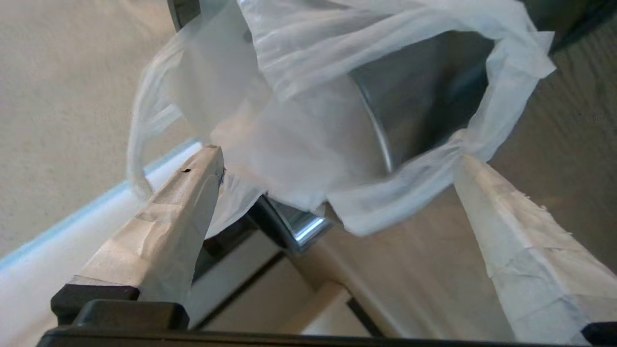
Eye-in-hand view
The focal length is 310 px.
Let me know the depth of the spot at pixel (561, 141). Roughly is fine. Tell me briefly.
From the lens, the spot at pixel (561, 141) is about 0.40 metres away.
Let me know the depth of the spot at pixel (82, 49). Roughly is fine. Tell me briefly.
From the lens, the spot at pixel (82, 49) is about 0.43 metres away.
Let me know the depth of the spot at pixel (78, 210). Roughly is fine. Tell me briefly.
From the lens, the spot at pixel (78, 210) is about 0.40 metres away.
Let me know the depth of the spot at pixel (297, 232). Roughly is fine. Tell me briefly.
From the lens, the spot at pixel (297, 232) is about 0.41 metres away.
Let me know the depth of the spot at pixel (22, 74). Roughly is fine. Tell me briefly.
From the lens, the spot at pixel (22, 74) is about 0.40 metres away.
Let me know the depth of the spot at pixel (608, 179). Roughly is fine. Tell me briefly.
From the lens, the spot at pixel (608, 179) is about 0.38 metres away.
